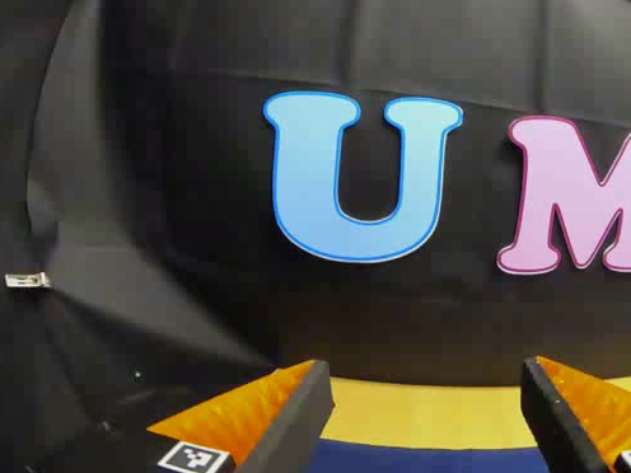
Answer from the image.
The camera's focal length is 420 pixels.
<question>Please tell me the depth of point (195, 371) as seen from the camera. [inches] Digits only.</question>
<answer>32.7</answer>
<question>Where along the depth axis is point (492, 444), counting from the camera? [inches] Digits only.</question>
<answer>22.1</answer>
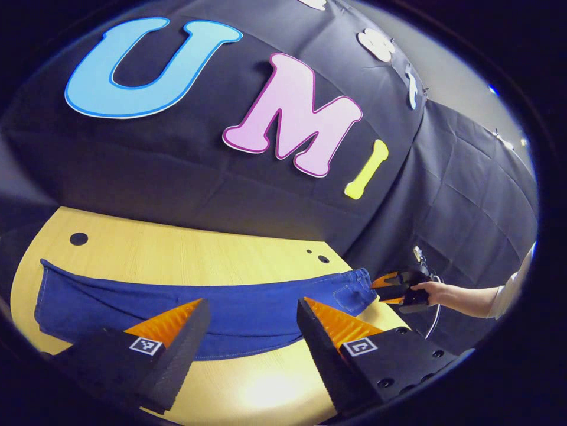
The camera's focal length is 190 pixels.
<question>Please tell me the depth of point (183, 247) as seen from the camera. [inches] Digits only.</question>
<answer>17.1</answer>
<question>Where along the depth axis is point (277, 321), counting from the camera? [inches] Digits only.</question>
<answer>13.2</answer>
